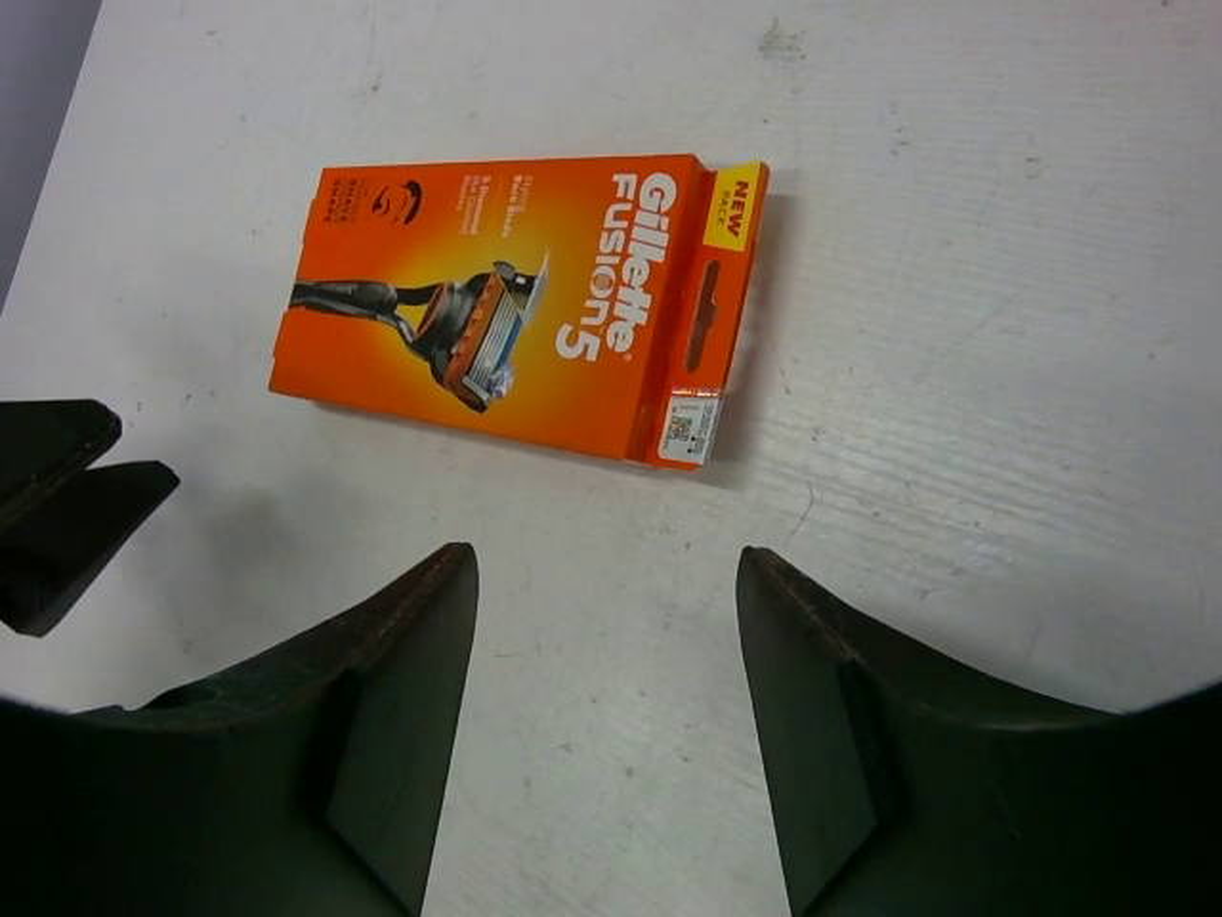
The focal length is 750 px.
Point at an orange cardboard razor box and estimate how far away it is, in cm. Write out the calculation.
Location: (548, 300)
Edge pixels: (488, 432), (541, 162)
Size in the image = √((541 - 488)² + (432 - 162)²) = 275 px
Real size ≈ 9.6 cm
Depth = focal length × real size / size in the image = 750 × 9.6 / 275 = 26.2 cm
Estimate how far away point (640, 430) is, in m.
0.230
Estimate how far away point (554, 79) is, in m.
0.296
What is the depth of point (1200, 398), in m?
0.183
